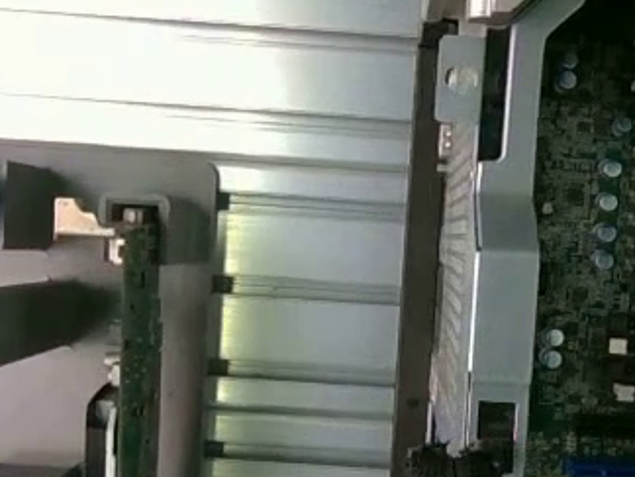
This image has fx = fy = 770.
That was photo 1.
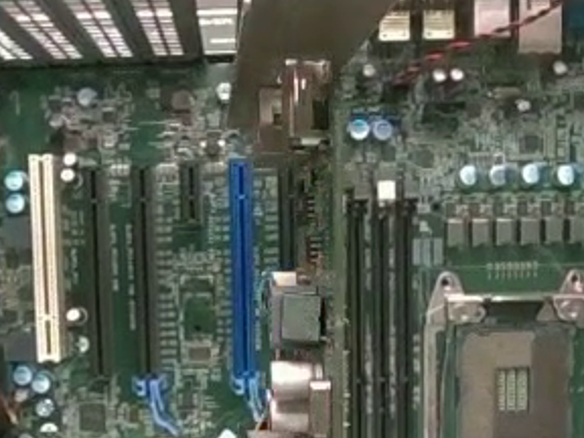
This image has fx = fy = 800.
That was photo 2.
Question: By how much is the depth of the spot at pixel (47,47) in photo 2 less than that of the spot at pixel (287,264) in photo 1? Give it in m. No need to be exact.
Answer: 0.07 m

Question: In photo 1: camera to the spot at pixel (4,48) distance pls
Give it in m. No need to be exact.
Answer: 0.39 m

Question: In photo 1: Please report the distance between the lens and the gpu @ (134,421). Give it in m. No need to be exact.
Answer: 0.31 m

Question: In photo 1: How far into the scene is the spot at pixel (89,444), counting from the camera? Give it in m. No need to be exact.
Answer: 0.30 m

